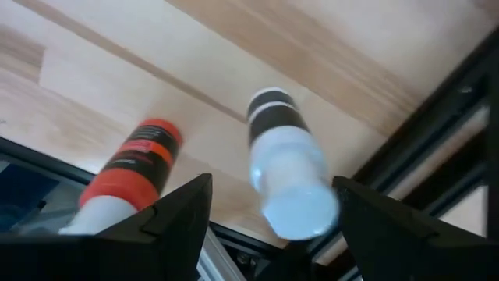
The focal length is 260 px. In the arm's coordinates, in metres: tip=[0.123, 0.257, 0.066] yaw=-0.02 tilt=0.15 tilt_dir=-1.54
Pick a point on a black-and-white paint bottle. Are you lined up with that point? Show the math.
Black-and-white paint bottle: pixel (284, 175)
Spot straight below the gripper: (275, 185)
Gap right in the image ≈ 0.003 m
Gap up in the image ≈ 0.012 m
Image right, in the arm's axes = (cos(yaw), sin(yaw)) = (cos(-0.02), sin(-0.02)) = (1.000, -0.020)
Image up, in the arm's axes = (-sin(yaw), cos(yaw)) = (0.020, 1.000)
Move = gap right * image right + gap up * image up = 0.003 * (1.000, -0.020) + 0.012 * (0.020, 1.000) = (0.003, 0.012) m
New position = tip + move = (0.123, 0.257) + (0.003, 0.012) = (0.126, 0.269) m
Distance to move = sqrt(0.003^2 + 0.012^2) = 0.012 m
Lined up (within 0.02 m)? 0.012 < 0.02, so yes
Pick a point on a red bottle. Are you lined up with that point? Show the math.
Red bottle: pixel (129, 179)
Spot straight below the gripper: (275, 185)
Gap right in the image ≈ -0.068 m
Gap up in the image ≈ -0.005 m, ignoring height (the point only appears above the landing spot because of the viewpoint)
Image right, in the arm's axes = (cos(yaw), sin(yaw)) = (cos(-0.02), sin(-0.02)) = (1.000, -0.020)
Image up, in the arm's axes = (-sin(yaw), cos(yaw)) = (0.020, 1.000)
Move = gap right * image right + gap up * image up = -0.068 * (1.000, -0.020) + (-0.005) * (0.020, 1.000) = (-0.068, -0.004) m
New position = tip + move = (0.123, 0.257) + (-0.068, -0.004) = (0.055, 0.253) m
Distance to move = sqrt((-0.068)^2 + (-0.004)^2) = 0.068 m
Lined up (within 0.02 m)? 0.068 >= 0.02, so no
